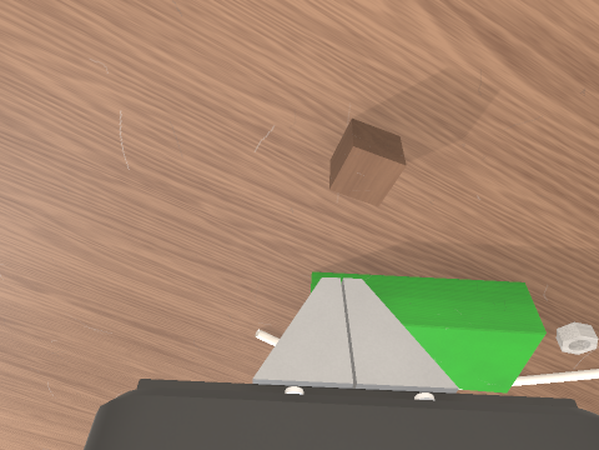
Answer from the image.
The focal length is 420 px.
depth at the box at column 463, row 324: 9.2 inches
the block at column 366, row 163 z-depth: 7.1 inches
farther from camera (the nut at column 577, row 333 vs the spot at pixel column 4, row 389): The spot at pixel column 4, row 389
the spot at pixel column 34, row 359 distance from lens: 14.5 inches
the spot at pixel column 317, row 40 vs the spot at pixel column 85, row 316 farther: The spot at pixel column 85, row 316
